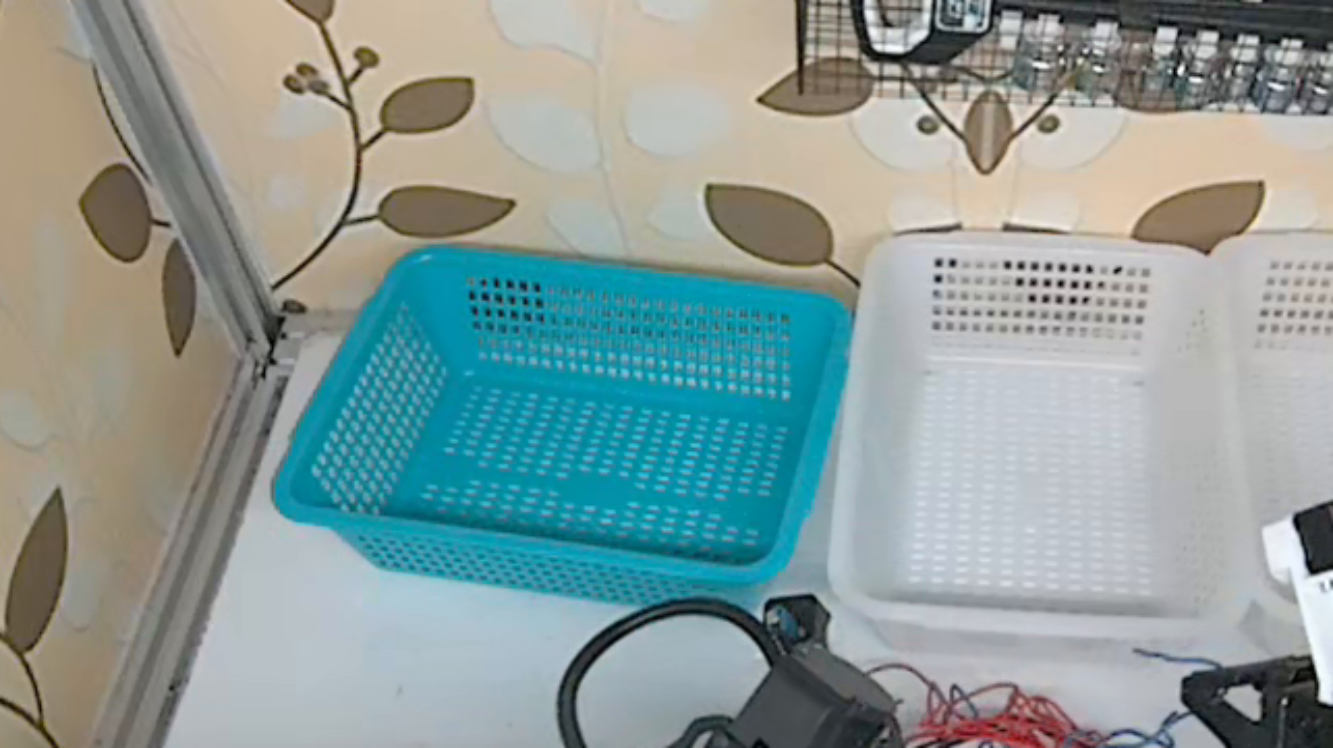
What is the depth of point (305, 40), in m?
1.068
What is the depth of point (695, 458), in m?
1.137
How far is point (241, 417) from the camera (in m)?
1.231
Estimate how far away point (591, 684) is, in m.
0.809
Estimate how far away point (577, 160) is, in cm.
113.7
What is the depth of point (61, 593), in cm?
100.2
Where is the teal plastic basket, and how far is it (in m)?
(629, 432), 1.158 m
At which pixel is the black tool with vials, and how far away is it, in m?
(1130, 3), 0.858 m
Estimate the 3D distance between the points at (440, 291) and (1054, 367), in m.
0.467
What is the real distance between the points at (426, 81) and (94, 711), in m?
0.497
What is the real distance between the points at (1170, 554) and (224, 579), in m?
0.672
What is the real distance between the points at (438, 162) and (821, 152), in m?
0.286
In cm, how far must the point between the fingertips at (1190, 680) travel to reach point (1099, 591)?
27.0
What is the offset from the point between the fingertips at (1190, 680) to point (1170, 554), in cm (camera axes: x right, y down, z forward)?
3.9, -5.2, 27.3
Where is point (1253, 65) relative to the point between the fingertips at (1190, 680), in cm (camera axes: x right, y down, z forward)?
5.3, -34.6, 8.7
